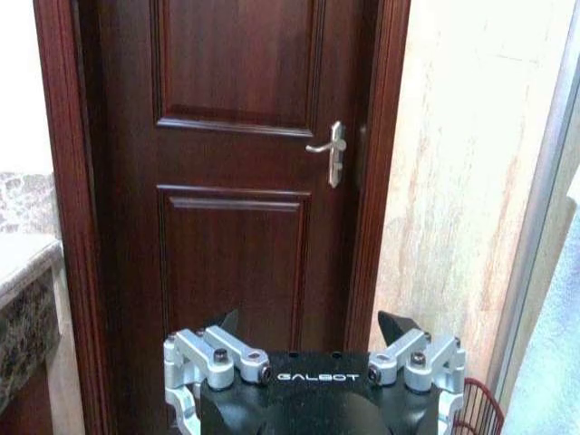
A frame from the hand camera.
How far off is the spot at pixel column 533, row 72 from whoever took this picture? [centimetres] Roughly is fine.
87
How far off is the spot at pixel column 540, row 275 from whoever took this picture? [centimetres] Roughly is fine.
95
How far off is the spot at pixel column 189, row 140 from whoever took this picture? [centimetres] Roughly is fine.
87
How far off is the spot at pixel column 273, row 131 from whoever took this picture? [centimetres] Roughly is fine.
90
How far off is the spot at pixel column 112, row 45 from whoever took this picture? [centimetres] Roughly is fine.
79
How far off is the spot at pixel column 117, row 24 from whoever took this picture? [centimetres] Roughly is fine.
78
